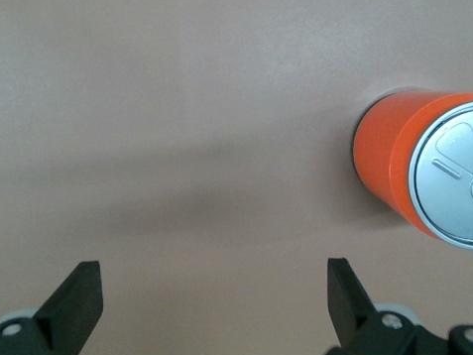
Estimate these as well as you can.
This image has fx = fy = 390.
How far left or right of the fingertips is the can? Round it.
25 centimetres to the right.
How far must the end effector move forward until its tips are level with the can? Round it.
Approximately 25 centimetres.
